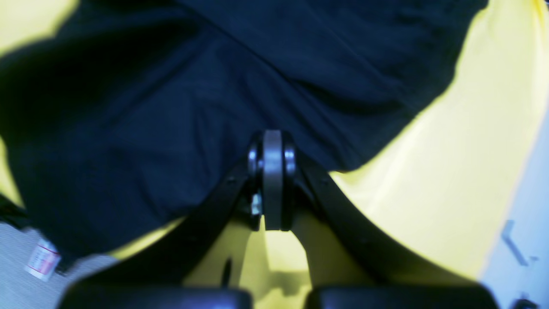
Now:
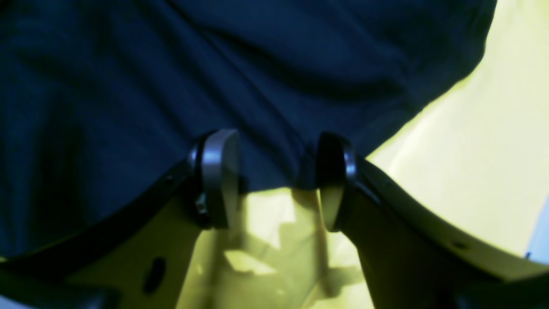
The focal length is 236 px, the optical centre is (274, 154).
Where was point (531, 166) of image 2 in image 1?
[493, 152]
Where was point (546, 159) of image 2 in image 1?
[503, 147]
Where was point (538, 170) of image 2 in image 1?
[499, 155]
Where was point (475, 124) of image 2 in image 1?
[448, 125]
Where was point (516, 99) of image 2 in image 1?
[475, 106]
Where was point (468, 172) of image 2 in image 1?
[446, 158]
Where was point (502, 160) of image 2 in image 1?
[470, 149]
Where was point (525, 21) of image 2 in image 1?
[476, 53]
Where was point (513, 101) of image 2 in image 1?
[473, 108]
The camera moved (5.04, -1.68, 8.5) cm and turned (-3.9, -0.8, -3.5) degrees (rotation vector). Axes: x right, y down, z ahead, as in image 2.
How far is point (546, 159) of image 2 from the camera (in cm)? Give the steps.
Same point in image 1: (503, 147)
Lens distortion: too large to triangulate
Depth ≈ 22.5 cm
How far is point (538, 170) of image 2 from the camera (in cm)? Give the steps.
Same point in image 1: (499, 155)
Lens distortion: too large to triangulate
Depth ≈ 22.3 cm
